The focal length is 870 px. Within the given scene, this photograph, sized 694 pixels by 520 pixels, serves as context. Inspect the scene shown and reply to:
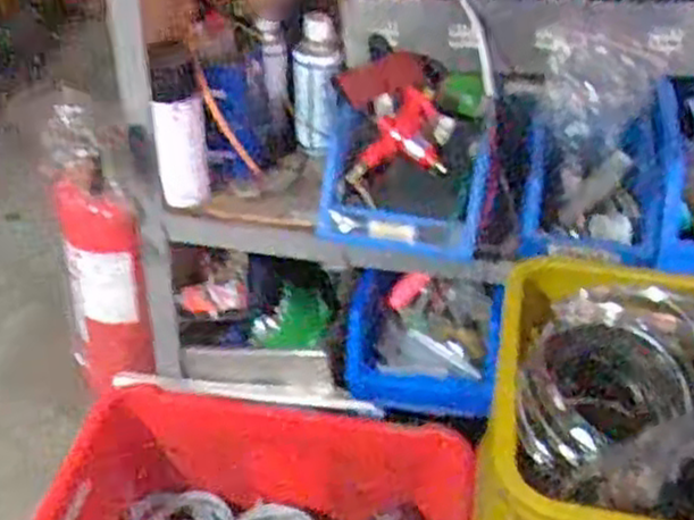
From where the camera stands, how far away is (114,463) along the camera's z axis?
53.41 inches

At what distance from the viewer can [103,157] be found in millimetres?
1225

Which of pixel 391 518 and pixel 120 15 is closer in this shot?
pixel 120 15

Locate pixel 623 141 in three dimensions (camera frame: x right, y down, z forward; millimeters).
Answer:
(368, -158, 1144)

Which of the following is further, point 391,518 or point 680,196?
point 391,518

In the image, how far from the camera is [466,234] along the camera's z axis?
3.522 ft

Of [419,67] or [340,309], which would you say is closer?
[419,67]

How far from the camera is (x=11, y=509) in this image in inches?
71.85

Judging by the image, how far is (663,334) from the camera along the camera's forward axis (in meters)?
0.91

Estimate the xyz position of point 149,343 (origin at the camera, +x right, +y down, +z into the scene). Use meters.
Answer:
(-0.309, 0.130, 1.367)

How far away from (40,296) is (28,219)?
0.620 feet

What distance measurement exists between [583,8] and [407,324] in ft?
1.62

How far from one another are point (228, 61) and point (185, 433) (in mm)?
580

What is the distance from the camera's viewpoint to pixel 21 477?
1.86 m

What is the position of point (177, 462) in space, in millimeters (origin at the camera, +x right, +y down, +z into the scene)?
(-264, 316, 1363)

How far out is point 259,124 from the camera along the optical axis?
4.147ft

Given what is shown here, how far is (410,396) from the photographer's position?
125.6 centimetres

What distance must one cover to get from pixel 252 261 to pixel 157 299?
0.507ft

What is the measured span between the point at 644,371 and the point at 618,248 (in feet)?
0.61

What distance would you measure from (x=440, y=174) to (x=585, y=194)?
18.9 centimetres

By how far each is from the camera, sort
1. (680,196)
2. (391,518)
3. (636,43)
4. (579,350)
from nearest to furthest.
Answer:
(579,350)
(680,196)
(636,43)
(391,518)

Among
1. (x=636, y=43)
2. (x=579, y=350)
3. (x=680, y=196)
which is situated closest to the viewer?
(x=579, y=350)

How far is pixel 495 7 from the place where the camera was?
45.94 inches
